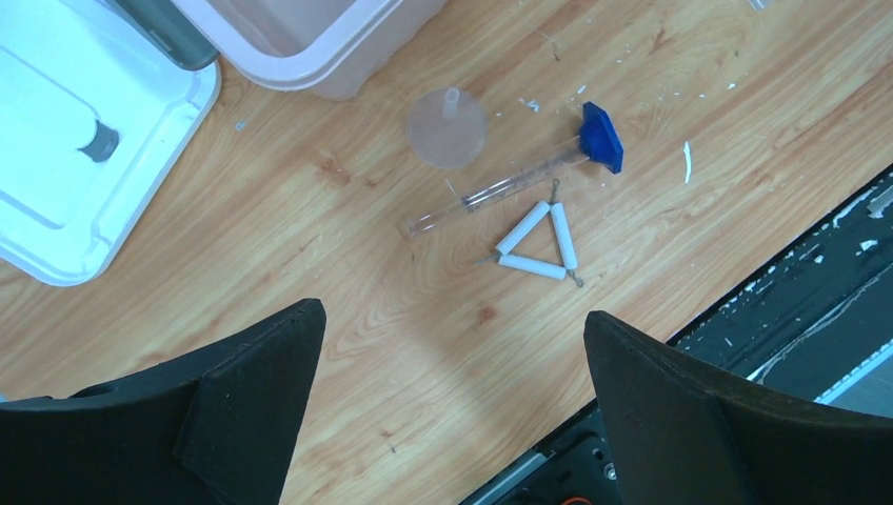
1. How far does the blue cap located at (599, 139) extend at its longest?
around 5.6 centimetres
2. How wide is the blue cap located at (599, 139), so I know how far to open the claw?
around 2.7 centimetres
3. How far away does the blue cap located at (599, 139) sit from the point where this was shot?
around 33.3 centimetres
